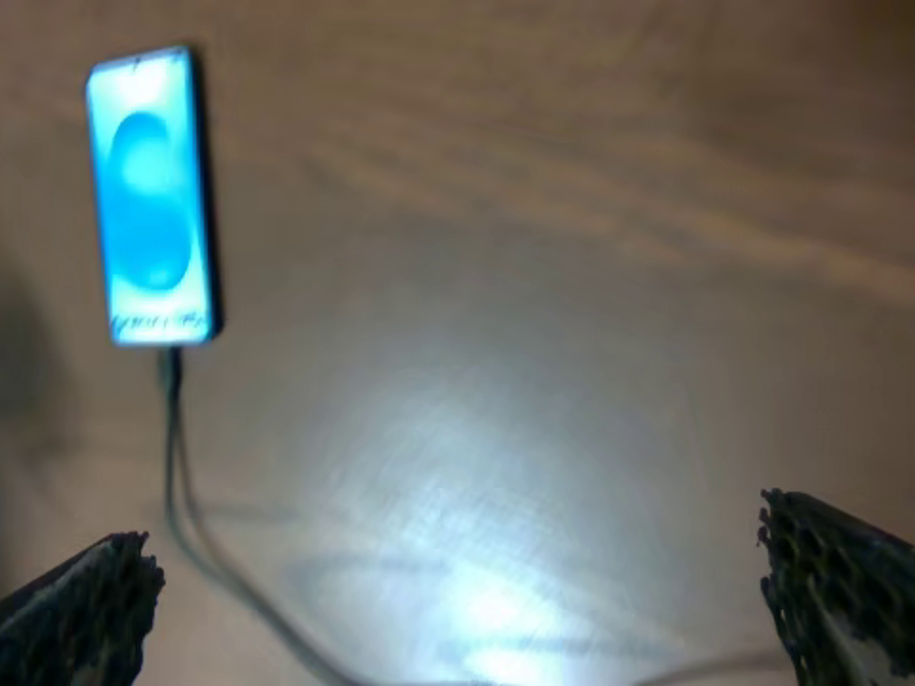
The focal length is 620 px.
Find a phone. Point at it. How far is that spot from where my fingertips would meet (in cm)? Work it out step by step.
Where the fingertips would meet: pixel (433, 567), depth ≈ 9.5 cm
Phone: pixel (159, 267), depth ≈ 34.6 cm
Ahead = object depth - fingertip depth = 34.6 - 9.5 = 25.1 cm
Right of the fingertips ≈ -15.4 cm
Down from the fingertips ≈ -7.5 cm
Total distance = √(ahead² + right² + down²) = √(25.1² + (-15.4)² + (-7.5)²) = 30.4 cm
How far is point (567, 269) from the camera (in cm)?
28.4
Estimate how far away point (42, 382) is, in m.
0.396
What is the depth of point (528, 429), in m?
0.299
